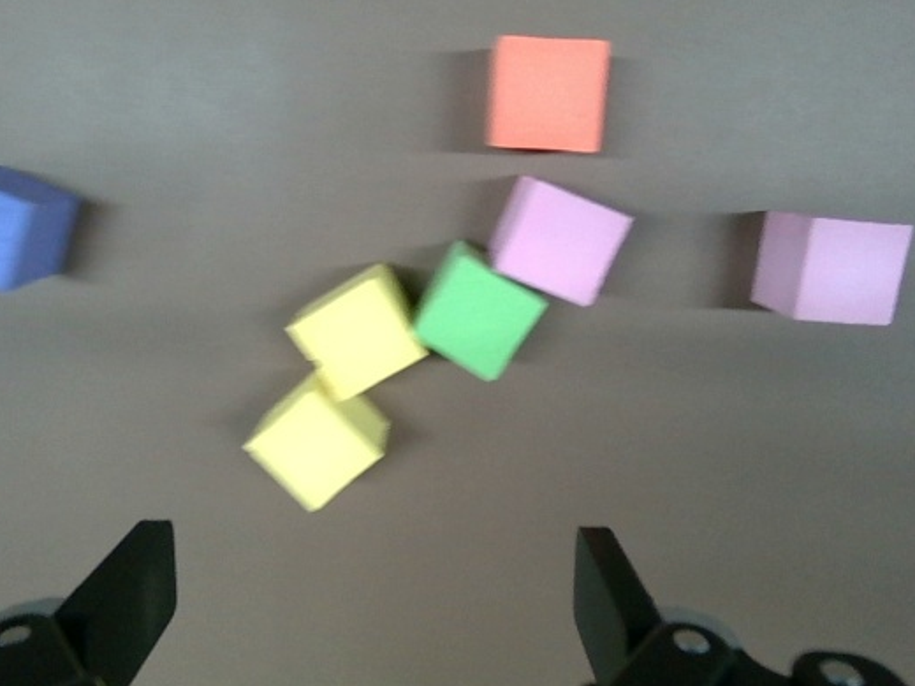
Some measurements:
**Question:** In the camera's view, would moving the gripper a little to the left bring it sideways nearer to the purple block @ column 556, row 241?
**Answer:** No

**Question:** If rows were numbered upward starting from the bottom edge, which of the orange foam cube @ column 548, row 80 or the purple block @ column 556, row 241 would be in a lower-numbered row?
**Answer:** The purple block

